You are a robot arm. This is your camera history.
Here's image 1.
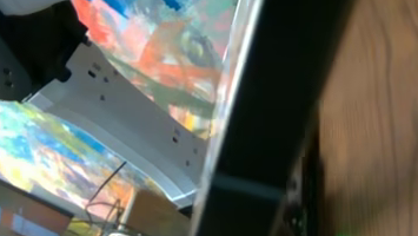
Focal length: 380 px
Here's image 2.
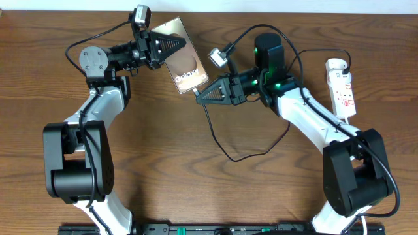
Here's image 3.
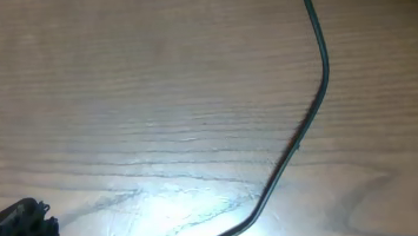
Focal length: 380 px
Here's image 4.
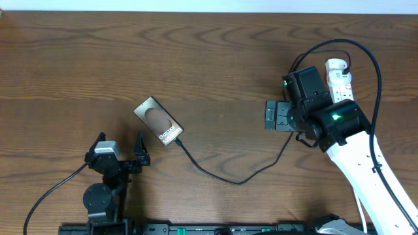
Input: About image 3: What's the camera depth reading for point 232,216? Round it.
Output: 30 cm
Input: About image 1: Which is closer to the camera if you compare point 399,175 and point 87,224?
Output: Point 399,175
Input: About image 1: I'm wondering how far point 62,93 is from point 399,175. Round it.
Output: 33 cm
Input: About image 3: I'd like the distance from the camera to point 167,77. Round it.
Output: 29 cm
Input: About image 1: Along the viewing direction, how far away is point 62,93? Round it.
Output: 32 cm
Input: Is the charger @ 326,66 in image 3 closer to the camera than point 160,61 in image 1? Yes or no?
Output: Yes
